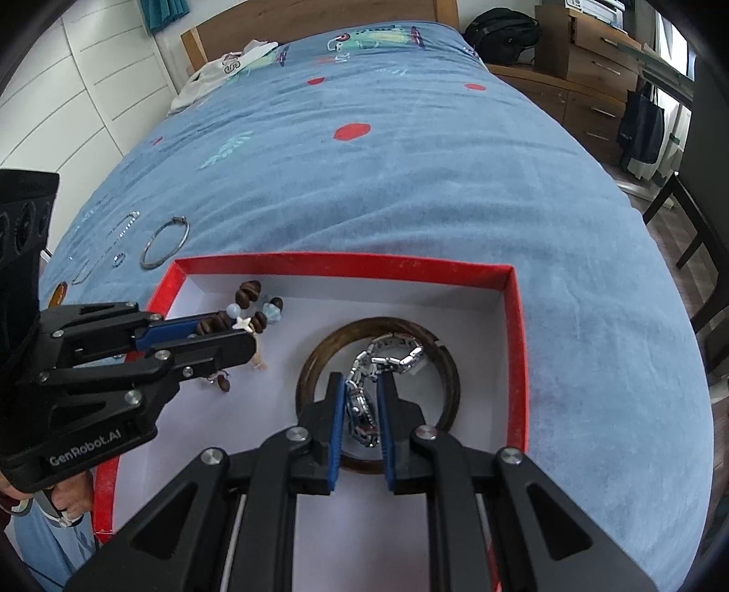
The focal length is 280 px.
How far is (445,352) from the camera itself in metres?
0.120

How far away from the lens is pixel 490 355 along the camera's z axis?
0.398 ft

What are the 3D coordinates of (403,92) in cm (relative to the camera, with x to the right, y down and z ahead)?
(6.9, -34.5, 35.1)

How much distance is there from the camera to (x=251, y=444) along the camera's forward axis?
0.409 ft

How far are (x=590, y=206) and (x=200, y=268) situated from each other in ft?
0.999

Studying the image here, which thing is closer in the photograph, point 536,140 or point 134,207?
point 536,140

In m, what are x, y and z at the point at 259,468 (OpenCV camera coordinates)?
(-0.027, 0.043, 0.062)

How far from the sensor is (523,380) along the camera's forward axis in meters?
0.083

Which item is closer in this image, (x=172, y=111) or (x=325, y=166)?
(x=325, y=166)

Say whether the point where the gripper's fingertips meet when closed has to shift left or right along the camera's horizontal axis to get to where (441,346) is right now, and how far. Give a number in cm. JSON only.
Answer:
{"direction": "right", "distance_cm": 3.5}

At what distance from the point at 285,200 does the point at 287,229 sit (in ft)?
0.137

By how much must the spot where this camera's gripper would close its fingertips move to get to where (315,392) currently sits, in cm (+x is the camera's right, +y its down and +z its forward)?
(-2.3, 0.6, 0.2)

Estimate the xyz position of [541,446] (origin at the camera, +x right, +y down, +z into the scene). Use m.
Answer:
(0.081, 0.063, 0.095)

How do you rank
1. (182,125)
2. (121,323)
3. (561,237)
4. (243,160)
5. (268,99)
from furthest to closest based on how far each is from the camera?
(182,125) > (268,99) > (243,160) > (561,237) > (121,323)

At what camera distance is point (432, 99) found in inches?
12.59

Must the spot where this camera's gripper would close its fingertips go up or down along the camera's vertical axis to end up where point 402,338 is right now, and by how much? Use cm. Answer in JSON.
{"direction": "up", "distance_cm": 2.1}

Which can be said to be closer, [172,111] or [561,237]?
[561,237]

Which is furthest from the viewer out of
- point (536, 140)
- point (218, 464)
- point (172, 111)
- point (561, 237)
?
point (172, 111)

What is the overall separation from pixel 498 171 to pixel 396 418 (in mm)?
210

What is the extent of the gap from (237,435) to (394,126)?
1.073ft

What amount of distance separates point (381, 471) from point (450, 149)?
10.14 inches

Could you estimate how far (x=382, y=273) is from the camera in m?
0.130

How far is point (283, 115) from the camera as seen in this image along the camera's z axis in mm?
368

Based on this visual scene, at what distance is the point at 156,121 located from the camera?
1122mm

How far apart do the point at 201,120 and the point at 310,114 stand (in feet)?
1.412

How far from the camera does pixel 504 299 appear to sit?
11.3cm

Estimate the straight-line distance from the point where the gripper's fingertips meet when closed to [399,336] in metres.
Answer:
0.029
